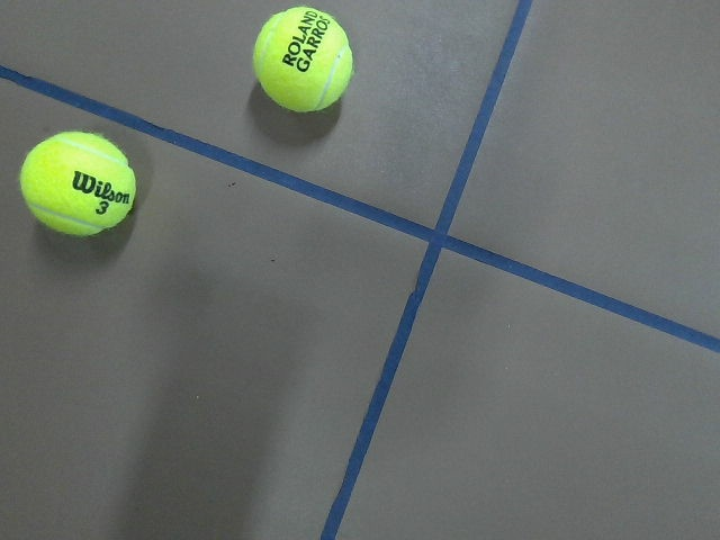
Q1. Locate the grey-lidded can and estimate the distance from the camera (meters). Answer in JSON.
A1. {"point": null, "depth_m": null}

Q2. Find a Wilson ball. Give the pixel, then the depth in meters. Answer in JSON.
A2. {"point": [75, 181], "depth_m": 0.322}

